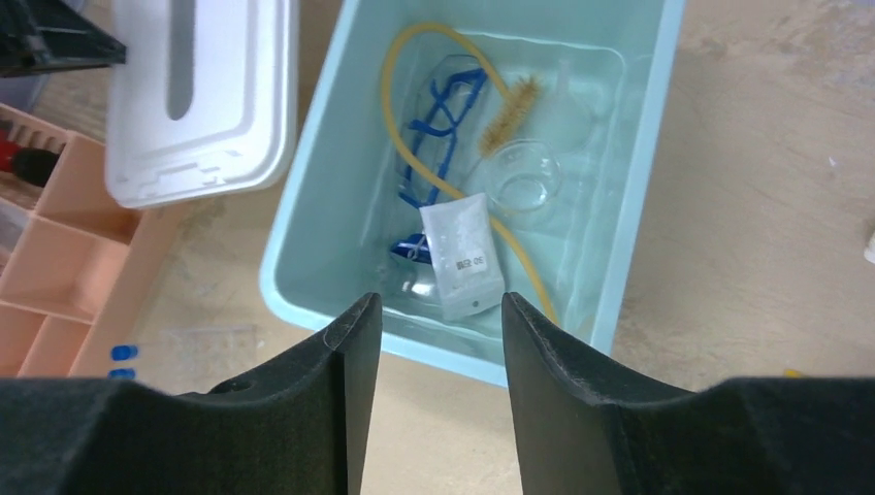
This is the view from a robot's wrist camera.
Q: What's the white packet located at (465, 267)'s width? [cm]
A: 5.2 centimetres
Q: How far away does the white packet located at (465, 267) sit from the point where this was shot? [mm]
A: I'd estimate 361 millimetres.
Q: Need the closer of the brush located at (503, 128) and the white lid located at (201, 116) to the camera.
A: The white lid is closer to the camera.
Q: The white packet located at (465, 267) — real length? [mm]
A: Probably 93 millimetres.
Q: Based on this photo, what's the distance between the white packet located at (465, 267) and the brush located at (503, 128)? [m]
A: The distance is about 0.139 metres.
